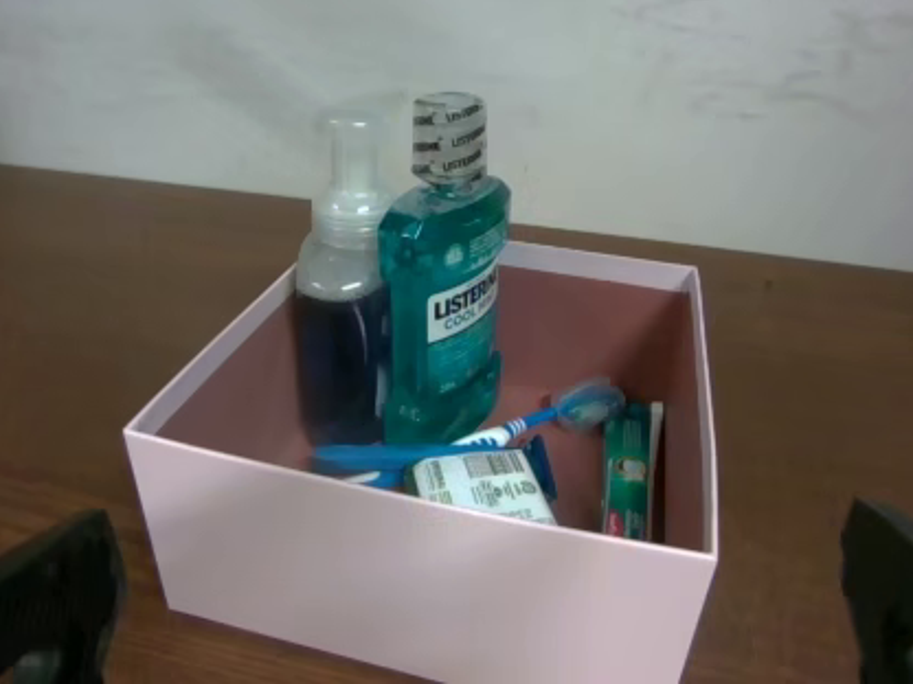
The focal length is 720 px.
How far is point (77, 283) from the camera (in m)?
0.515
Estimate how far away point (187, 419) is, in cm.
27.2
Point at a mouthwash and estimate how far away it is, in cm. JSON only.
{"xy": [442, 233], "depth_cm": 30.4}
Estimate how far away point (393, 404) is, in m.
0.345
